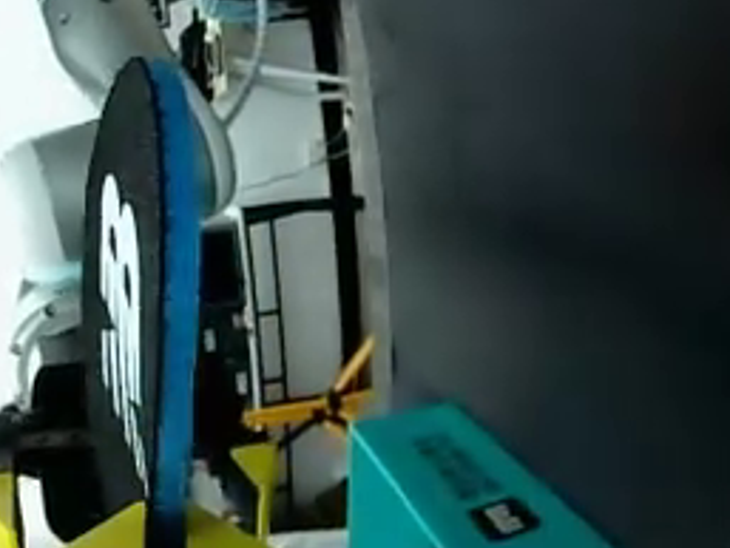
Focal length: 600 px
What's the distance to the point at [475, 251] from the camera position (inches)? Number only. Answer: 26.3
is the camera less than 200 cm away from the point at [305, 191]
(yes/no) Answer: No.
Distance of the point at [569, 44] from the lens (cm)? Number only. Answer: 45.2
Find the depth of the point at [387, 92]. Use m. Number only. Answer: 0.822
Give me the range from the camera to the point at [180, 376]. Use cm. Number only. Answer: 9.0
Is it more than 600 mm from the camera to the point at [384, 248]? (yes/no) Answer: Yes.
